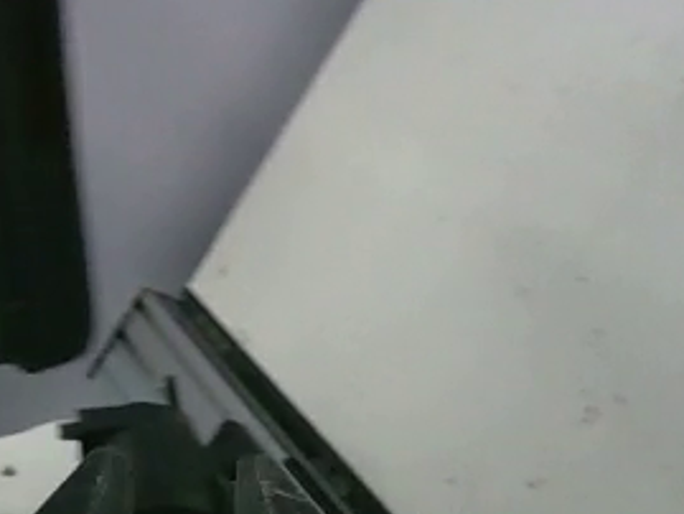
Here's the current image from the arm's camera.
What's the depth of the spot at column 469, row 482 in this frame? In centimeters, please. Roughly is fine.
53 centimeters
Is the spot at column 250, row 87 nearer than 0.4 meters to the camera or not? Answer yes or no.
No
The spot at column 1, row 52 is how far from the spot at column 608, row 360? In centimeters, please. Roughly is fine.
40 centimeters
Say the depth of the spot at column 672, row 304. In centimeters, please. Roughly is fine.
49 centimeters
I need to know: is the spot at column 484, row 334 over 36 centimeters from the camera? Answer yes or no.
Yes
